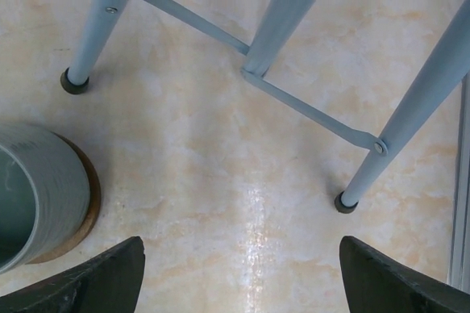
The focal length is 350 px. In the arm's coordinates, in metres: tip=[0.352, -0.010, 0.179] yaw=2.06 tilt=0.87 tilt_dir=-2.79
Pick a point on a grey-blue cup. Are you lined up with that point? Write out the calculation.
Grey-blue cup: pixel (0, 185)
Going straight down, the gripper lands at: (216, 216)
Error right in the picture ~ -0.169 m
Error up in the picture ~ 0.027 m
Picture right, in the arm's axes = (cos(yaw), sin(yaw)) = (cos(2.06), sin(2.06)) = (-0.470, 0.883)
Picture up, in the arm's axes = (-sin(yaw), cos(yaw)) = (-0.883, -0.470)
Move = error right * picture right + error up * picture up = -0.169 * (-0.470, 0.883) + 0.027 * (-0.883, -0.470) = (0.056, -0.162) m
New position = tip + move = (0.352, -0.010) + (0.056, -0.162) = (0.408, -0.172) m
Distance to move = sqrt(0.056**2 + (-0.162)**2) = 0.171 m
Lined up (within 0.02 m)? 0.171 >= 0.02, so no
